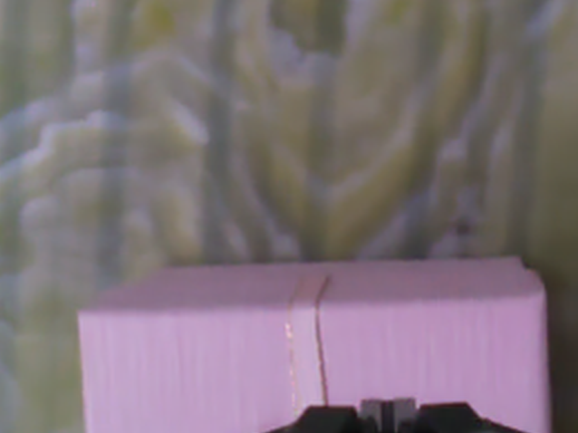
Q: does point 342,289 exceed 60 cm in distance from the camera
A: No.
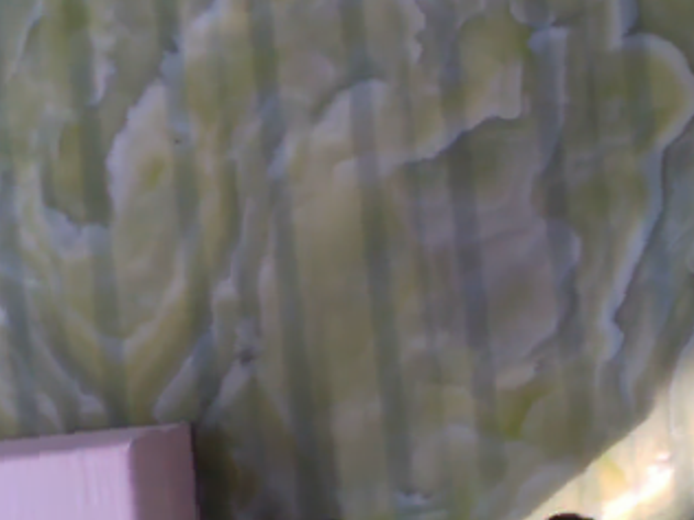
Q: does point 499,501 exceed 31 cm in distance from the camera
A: Yes.
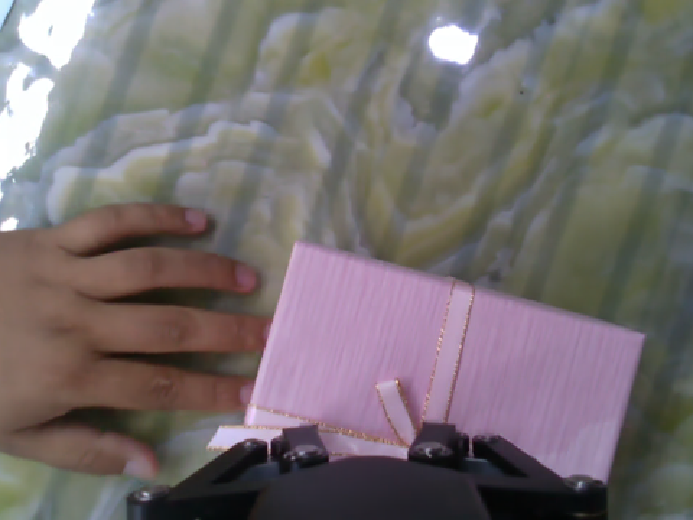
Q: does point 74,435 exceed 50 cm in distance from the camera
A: No.
